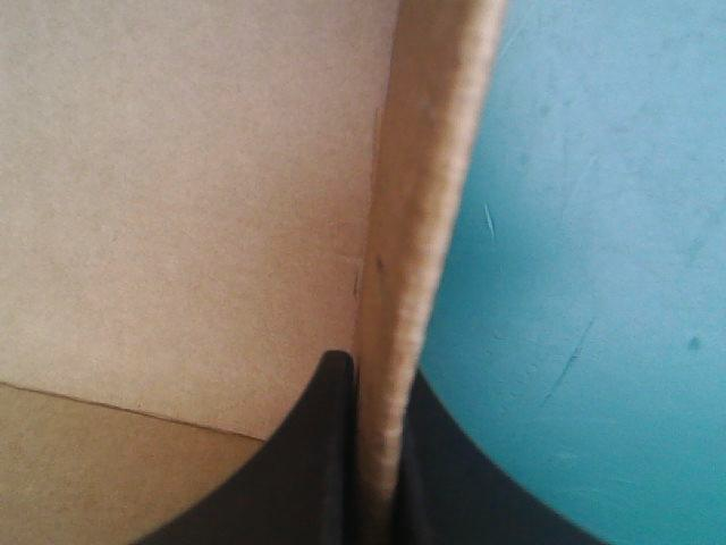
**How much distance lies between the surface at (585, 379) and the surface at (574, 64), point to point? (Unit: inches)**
approximately 3.9in

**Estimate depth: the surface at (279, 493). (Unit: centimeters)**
approximately 7.0cm

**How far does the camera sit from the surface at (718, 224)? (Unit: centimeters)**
approximately 16.7cm

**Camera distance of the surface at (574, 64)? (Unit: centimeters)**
approximately 16.4cm

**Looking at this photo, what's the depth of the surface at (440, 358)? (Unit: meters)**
approximately 0.189m

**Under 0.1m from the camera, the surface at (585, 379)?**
no

